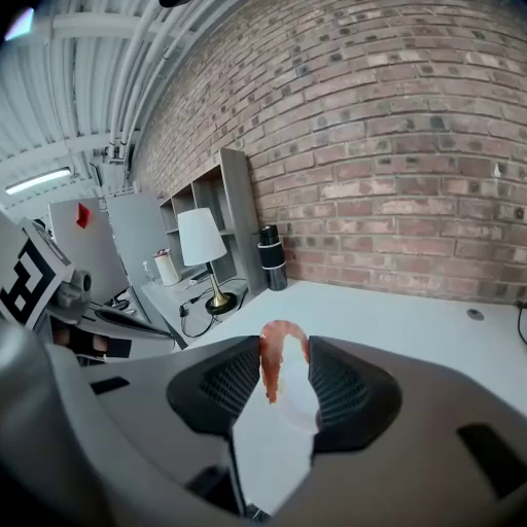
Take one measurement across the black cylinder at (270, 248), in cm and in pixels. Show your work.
True size ≈ 24.6 cm
Opposite edges: (266, 225), (278, 289)
Size in the image = √((278 - 266)² + (289 - 225)²) = 65 px
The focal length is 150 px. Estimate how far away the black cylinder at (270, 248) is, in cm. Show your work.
Distance = focal length × true size / size in the image = 150 × 24.6 / 65 = 56.8 cm
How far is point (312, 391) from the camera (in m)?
0.228
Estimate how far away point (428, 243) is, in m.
0.346
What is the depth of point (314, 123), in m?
0.396
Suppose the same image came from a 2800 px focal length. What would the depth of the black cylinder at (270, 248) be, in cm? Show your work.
Distance = focal length × true size / size in the image = 2800 × 24.6 / 65 = 1059.7 cm
